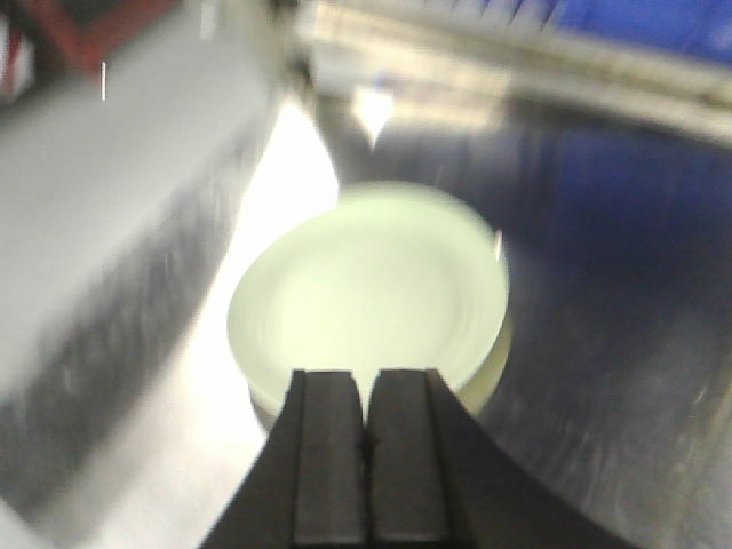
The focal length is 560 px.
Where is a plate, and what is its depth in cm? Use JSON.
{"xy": [368, 297], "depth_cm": 46.2}
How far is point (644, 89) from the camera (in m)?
0.536
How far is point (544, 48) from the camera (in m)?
0.560
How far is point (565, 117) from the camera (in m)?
0.571
